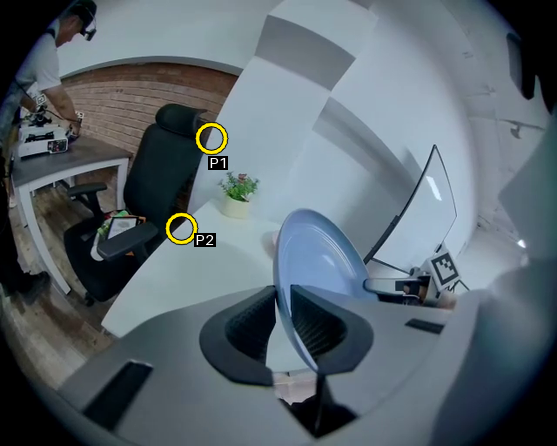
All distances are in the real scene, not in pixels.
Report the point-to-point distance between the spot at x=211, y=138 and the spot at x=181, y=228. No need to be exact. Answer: Just about 44 cm.
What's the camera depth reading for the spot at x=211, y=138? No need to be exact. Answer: Close to 50 cm.
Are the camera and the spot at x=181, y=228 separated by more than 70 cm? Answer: No
